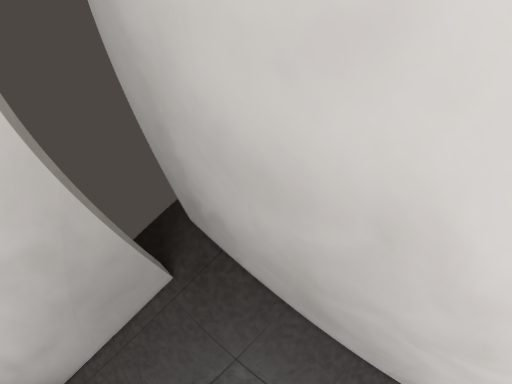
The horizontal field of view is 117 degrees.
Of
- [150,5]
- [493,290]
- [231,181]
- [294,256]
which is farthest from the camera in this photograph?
[294,256]

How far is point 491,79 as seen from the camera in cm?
11.5

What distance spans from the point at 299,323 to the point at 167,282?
0.827m

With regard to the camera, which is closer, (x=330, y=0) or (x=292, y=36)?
(x=330, y=0)

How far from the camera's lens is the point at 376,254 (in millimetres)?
389

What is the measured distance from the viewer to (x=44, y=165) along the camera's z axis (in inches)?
19.48

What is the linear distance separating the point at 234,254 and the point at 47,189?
1.014 meters

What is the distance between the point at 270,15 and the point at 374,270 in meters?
0.449

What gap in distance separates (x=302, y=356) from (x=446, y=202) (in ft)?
4.273

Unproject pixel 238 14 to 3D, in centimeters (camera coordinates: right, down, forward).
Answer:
(-2.1, -21.1, 24.6)

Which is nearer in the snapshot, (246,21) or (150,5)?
(246,21)

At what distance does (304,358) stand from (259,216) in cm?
102.2

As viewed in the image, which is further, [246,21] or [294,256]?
[294,256]

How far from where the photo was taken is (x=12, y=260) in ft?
1.636

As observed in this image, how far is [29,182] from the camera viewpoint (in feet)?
1.555

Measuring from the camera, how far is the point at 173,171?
3.372ft

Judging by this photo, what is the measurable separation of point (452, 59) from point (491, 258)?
241mm

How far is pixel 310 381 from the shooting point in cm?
107.9

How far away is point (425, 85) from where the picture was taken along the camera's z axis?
16.5cm

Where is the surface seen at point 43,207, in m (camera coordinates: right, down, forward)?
(-0.617, 0.045, 0.544)

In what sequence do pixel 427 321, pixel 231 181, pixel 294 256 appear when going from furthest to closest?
pixel 294 256 > pixel 231 181 > pixel 427 321

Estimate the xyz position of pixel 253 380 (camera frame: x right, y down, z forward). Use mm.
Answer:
(-14, 1029, 1100)

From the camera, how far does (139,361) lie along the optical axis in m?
1.143
